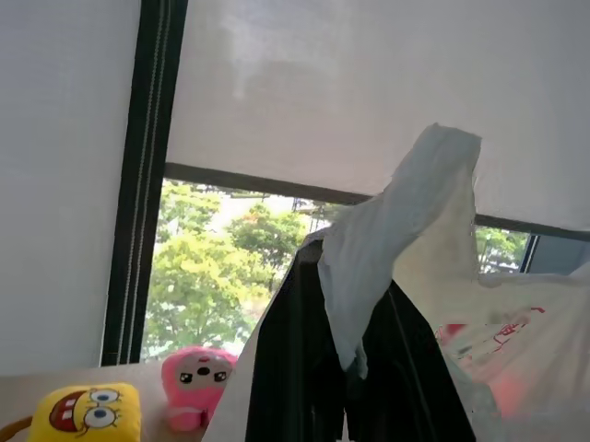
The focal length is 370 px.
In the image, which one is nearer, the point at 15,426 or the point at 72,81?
the point at 15,426

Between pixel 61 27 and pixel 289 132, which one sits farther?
pixel 289 132

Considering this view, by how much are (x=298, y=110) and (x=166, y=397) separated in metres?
0.526

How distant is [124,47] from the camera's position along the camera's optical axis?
531 mm

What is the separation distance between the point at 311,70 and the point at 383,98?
0.540 ft

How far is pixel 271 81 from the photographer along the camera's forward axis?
66.8cm

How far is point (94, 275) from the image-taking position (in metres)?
0.621

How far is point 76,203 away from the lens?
56.2 centimetres

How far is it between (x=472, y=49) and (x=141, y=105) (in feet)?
2.268

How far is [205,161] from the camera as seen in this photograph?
666 mm

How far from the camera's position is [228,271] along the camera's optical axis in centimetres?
82.8

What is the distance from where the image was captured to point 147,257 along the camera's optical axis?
2.210ft

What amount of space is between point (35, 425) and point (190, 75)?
1.737ft

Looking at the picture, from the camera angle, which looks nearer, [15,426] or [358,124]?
[15,426]

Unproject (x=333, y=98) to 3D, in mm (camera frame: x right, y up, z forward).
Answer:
(76, 246, 716)

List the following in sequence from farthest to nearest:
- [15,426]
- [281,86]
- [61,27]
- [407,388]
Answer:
[281,86] → [61,27] → [15,426] → [407,388]

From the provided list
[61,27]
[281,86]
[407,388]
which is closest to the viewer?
[407,388]

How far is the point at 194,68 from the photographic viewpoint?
0.618m

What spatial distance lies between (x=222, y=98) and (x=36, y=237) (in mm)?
373

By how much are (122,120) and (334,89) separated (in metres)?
0.390

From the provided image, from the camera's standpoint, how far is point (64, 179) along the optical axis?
540 millimetres

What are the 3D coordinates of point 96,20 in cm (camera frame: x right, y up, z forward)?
(-27.7, 28.3, 50.2)

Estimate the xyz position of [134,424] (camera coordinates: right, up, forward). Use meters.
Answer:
(-0.145, -0.183, 0.326)
